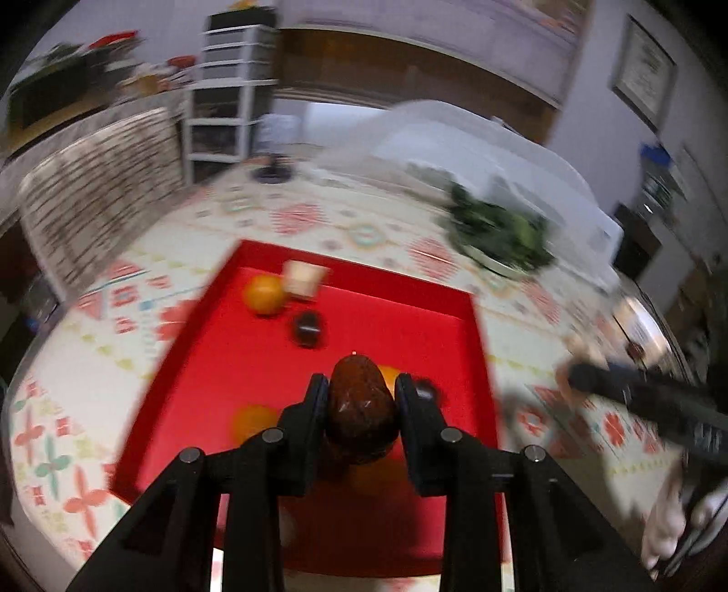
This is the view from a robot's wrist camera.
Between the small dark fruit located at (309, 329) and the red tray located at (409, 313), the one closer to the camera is the small dark fruit.
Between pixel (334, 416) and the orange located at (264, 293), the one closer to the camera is pixel (334, 416).
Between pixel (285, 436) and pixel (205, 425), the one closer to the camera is pixel (285, 436).
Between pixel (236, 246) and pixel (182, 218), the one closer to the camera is pixel (236, 246).
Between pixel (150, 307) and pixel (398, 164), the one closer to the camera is pixel (150, 307).
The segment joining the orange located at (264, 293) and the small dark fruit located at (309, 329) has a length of 4.5cm.
